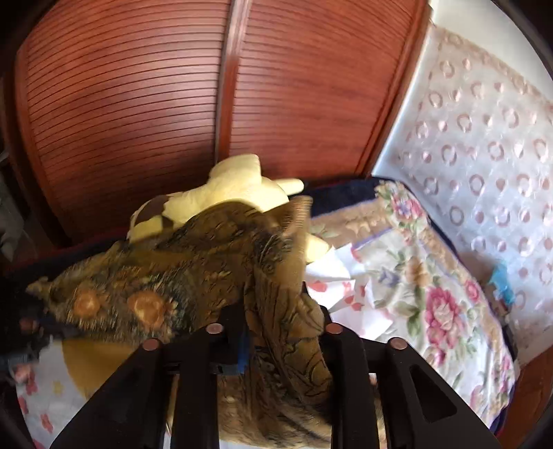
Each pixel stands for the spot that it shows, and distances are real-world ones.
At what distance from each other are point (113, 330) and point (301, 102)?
723mm

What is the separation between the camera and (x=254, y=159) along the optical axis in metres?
0.429

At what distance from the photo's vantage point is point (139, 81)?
13.88 inches

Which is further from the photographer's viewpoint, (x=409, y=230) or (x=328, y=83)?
(x=409, y=230)

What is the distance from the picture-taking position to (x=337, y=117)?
693 mm

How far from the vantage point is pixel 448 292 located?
633mm

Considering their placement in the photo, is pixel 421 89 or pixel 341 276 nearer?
pixel 341 276

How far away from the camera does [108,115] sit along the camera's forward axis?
0.369 m

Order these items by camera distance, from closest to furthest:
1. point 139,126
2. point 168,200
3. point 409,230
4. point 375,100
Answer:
1. point 168,200
2. point 139,126
3. point 375,100
4. point 409,230

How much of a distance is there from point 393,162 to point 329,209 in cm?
142.5

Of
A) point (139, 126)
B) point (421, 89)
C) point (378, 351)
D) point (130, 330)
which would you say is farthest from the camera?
point (421, 89)

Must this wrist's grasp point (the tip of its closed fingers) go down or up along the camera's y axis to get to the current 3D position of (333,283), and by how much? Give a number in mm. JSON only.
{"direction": "down", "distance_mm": 63}

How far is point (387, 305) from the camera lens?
21.70 inches

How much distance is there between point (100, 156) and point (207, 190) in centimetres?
42.0

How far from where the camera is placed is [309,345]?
0.070 meters

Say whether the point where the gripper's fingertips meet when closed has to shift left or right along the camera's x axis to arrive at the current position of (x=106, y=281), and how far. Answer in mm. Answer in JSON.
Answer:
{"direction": "left", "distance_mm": 183}

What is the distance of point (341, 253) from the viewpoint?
2.015 ft

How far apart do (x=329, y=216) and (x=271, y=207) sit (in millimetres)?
337

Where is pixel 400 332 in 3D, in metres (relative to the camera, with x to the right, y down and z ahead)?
(0.362, 0.279, 0.510)

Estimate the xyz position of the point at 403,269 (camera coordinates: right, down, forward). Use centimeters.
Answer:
(45.3, 11.5, 66.8)

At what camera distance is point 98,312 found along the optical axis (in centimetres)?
15.2

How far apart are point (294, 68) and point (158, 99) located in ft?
1.280

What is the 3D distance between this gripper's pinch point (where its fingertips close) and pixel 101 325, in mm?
179

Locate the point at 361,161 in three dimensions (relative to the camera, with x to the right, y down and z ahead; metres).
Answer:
(0.407, -0.359, 0.939)

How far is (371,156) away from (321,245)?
717 mm

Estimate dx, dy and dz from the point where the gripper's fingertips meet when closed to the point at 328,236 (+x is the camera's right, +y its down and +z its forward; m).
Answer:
(0.156, -0.039, 0.511)

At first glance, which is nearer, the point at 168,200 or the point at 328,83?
the point at 168,200
